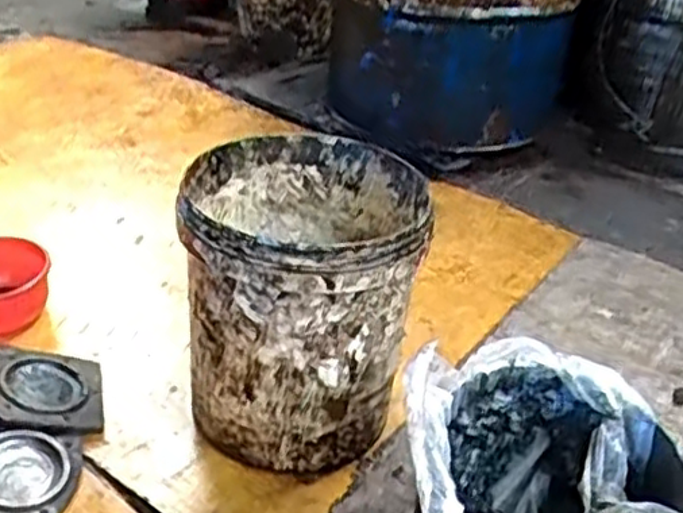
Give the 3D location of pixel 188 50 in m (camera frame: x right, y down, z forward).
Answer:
(-0.372, -0.499, 2.051)

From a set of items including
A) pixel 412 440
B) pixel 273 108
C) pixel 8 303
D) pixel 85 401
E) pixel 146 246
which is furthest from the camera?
pixel 273 108

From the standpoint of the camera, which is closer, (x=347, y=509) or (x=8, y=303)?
(x=347, y=509)

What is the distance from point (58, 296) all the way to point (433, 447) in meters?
0.696

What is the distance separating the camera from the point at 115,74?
193.6 cm

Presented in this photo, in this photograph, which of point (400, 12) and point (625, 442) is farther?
point (400, 12)

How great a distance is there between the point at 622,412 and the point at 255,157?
52.1 cm

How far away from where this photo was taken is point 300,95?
1.692 metres

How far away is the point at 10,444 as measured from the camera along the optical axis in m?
0.968

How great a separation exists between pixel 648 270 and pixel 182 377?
692 mm

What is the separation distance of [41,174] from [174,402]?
0.702m

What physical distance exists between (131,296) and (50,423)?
0.964 ft

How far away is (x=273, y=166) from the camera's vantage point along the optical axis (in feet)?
3.460

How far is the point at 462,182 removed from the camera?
4.757 feet

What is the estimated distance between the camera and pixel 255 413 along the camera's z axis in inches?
36.77

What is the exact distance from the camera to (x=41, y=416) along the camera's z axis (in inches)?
39.39

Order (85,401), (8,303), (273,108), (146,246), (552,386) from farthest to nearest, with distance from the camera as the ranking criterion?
(273,108)
(146,246)
(8,303)
(85,401)
(552,386)

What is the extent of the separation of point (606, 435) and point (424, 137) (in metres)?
0.724

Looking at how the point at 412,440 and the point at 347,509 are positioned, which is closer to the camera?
the point at 412,440

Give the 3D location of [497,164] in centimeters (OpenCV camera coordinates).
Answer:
(26.4, -15.6, 142.7)

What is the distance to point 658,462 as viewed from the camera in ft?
2.801

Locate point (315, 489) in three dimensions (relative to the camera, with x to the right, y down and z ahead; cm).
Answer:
(-3.0, 26.7, 95.2)

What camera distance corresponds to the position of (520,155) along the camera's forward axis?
4.545 ft
